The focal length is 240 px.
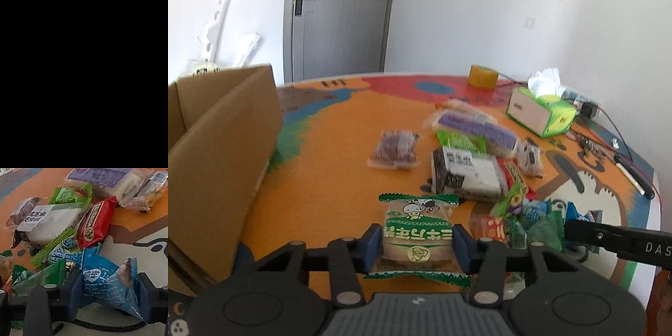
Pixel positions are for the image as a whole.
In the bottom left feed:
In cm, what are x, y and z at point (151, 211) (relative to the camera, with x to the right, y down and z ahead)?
(6.7, -4.0, 23.4)

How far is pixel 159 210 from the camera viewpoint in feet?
0.753

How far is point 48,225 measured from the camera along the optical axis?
0.245 m

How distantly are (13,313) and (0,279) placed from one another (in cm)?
11.8

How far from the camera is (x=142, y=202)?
0.731 ft

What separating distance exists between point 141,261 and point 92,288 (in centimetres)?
7.2

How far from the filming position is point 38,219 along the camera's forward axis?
0.824 ft

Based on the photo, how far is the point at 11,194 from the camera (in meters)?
0.450

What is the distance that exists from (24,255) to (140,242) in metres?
0.134

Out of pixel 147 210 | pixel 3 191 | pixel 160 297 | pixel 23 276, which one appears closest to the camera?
pixel 160 297

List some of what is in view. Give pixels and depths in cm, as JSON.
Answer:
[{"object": "blue snack packet", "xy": [109, 280], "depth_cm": 13.1}, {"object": "red pack", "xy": [96, 222], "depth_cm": 22.4}]

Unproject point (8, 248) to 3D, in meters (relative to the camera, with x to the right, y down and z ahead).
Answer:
(-0.095, -0.003, 0.298)

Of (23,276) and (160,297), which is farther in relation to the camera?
(23,276)

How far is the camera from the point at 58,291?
105 millimetres

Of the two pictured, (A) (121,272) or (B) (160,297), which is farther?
(A) (121,272)

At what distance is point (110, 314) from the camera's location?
16.9cm

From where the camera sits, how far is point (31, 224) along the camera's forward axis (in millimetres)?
249

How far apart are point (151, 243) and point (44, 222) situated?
11.2cm
